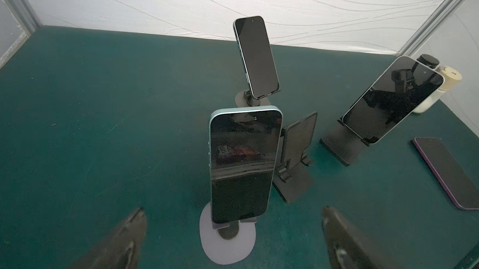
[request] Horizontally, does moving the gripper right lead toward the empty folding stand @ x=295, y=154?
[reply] yes
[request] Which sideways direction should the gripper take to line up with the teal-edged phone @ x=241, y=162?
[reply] right
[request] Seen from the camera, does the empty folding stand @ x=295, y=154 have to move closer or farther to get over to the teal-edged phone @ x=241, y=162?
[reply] closer
